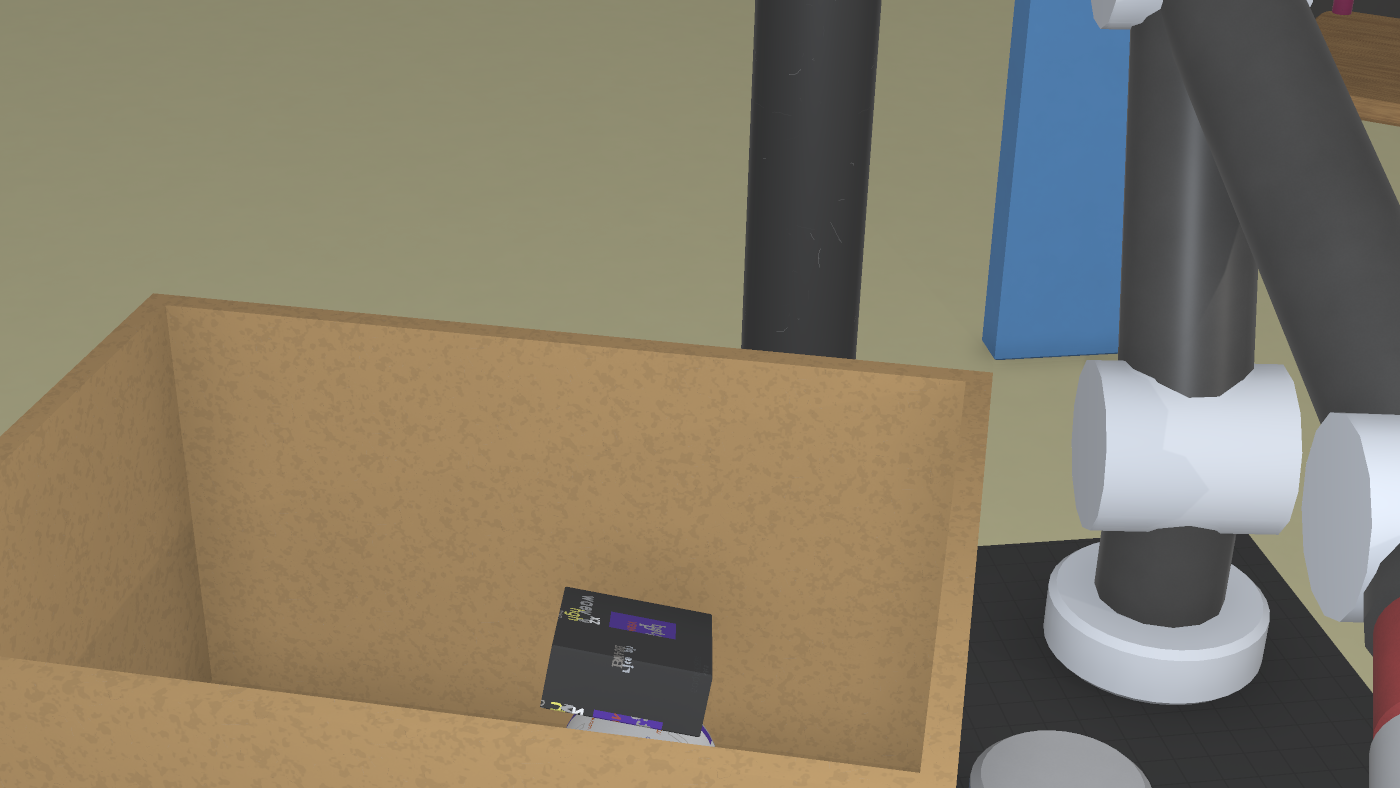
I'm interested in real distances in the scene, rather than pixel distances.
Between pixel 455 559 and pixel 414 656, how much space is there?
0.217 ft

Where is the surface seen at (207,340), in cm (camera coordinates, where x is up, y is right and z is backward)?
(2.5, -23.4, -89.4)

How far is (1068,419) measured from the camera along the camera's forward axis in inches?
102.62

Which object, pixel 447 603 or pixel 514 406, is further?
pixel 447 603

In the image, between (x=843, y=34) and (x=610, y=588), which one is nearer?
(x=843, y=34)

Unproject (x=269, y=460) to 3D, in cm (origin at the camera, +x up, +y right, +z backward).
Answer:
(-3.3, -21.1, -91.9)

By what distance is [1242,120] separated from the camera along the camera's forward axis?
88.1cm

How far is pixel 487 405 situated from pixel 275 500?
0.422ft

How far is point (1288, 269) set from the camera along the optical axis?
2.786 feet

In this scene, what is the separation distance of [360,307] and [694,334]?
520 millimetres

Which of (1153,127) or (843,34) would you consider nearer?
(843,34)

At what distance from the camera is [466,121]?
366.1 centimetres

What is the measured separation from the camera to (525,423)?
2.898 feet

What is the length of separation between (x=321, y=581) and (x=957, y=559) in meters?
0.38

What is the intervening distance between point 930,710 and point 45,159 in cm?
313.5

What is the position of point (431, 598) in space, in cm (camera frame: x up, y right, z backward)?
(-10.2, -13.4, -93.9)

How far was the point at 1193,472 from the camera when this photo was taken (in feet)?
3.08

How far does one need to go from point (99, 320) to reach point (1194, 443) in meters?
2.22

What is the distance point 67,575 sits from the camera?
818 mm

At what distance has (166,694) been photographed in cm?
62.0

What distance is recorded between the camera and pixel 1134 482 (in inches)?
37.00
